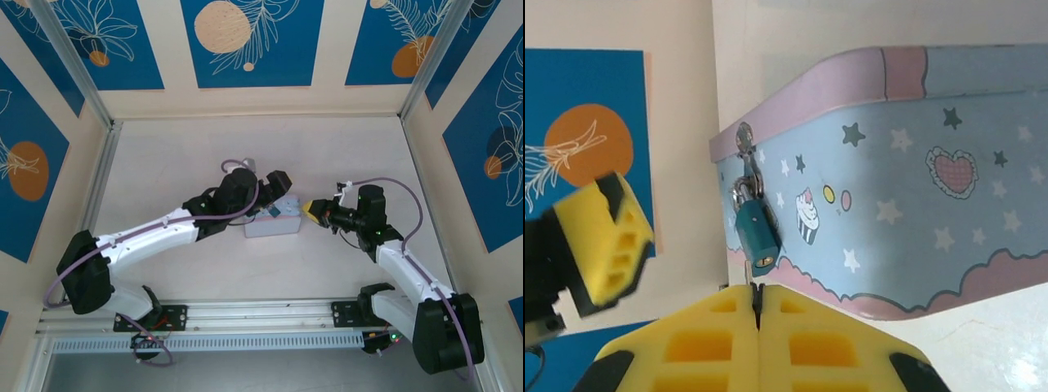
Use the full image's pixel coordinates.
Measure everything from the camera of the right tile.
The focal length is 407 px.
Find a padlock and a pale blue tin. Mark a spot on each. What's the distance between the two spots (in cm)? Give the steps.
Padlock: pixel (757, 233), depth ≈ 16.8 cm
Pale blue tin: pixel (943, 181), depth ≈ 11.1 cm
Offset across the image ≈ 5.6 cm
Depth offset = 16.8 - 11.1 = 5.7 cm
Straight-line distance = √(offset across the image² + depth offset²) = √(5.6² + 5.7²) = 8.0 cm
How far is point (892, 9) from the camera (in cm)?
28.0
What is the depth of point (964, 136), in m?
0.12
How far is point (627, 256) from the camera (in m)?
0.19
